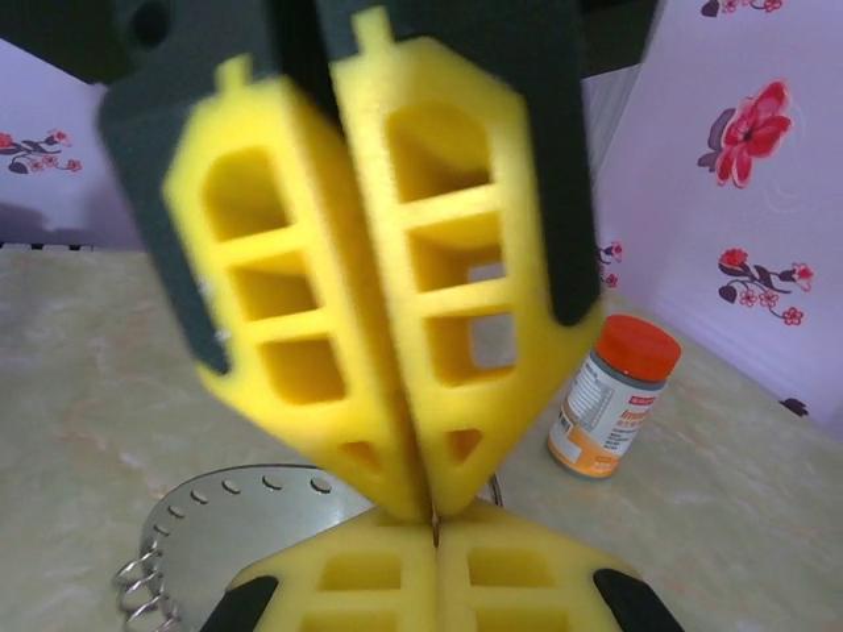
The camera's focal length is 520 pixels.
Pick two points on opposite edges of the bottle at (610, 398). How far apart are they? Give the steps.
Real size: about 11.3 cm
Opposite edges: (572, 469), (650, 324)
Size in the image = sqrt((650 - 572)^2 + (469 - 324)^2) = 165 px
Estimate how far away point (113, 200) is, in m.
0.534
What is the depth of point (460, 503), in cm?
7.1
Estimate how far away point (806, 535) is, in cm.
36.8
